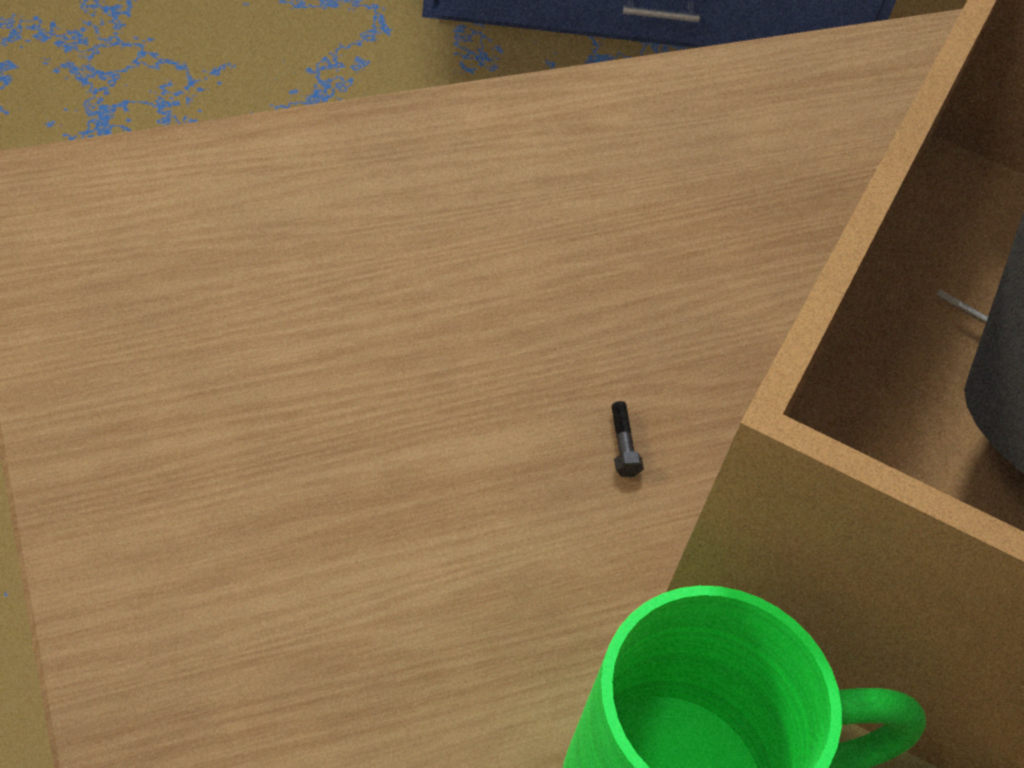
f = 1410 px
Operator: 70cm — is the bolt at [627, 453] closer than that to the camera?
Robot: yes
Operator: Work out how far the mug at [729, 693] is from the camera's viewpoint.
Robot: 45.1cm
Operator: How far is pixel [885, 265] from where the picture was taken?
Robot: 59.7cm
